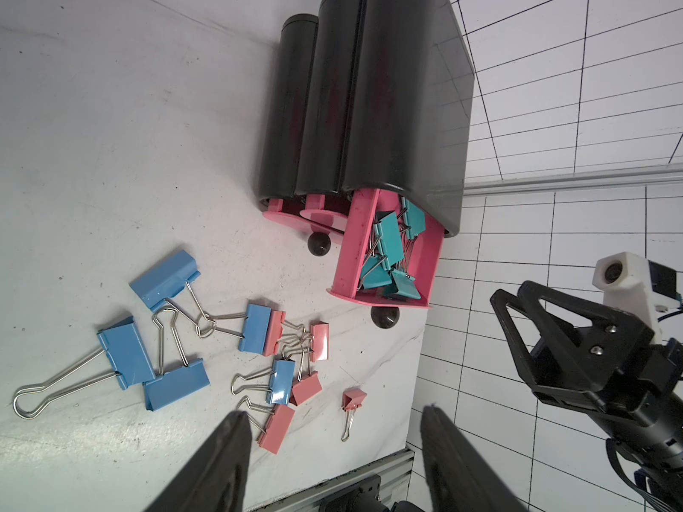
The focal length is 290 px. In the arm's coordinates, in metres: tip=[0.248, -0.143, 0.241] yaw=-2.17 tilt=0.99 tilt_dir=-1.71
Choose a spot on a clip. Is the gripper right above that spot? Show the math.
Clip: pixel (121, 342)
Where the gripper would land: (100, 310)
Gap right in the image ≈ 0.009 m
Gap up in the image ≈ -0.024 m
Image right, in the arm's axes = (cos(yaw), sin(yaw)) = (cos(-2.17), sin(-2.17)) = (-0.564, -0.826)
Image up, in the arm's axes = (-sin(yaw), cos(yaw)) = (0.826, -0.564)
Move = gap right * image right + gap up * image up = 0.009 * (-0.564, -0.826) + (-0.024) * (0.826, -0.564) = (-0.025, 0.006) m
Goal = tip + move = (0.248, -0.143) + (-0.025, 0.006) = (0.223, -0.137) m
Distance to move = sqrt((-0.025)^2 + 0.006^2) = 0.026 m
Lined up (within 0.02 m)? 0.026 >= 0.02, so no
